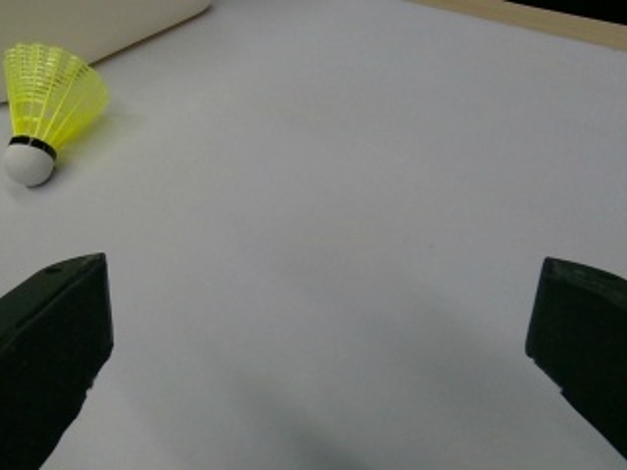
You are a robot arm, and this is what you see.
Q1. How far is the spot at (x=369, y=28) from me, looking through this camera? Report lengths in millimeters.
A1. Roughly 369 mm.

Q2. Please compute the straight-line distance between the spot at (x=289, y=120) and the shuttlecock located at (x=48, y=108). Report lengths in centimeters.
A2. Roughly 15.0 cm.

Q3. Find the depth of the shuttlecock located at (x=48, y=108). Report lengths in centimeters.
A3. Roughly 24.6 cm.

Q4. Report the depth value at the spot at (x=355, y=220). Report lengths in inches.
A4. Roughly 8.7 in.

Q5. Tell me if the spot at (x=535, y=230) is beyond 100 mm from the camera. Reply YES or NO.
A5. YES.

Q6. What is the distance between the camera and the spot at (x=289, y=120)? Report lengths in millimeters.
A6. Roughly 283 mm.

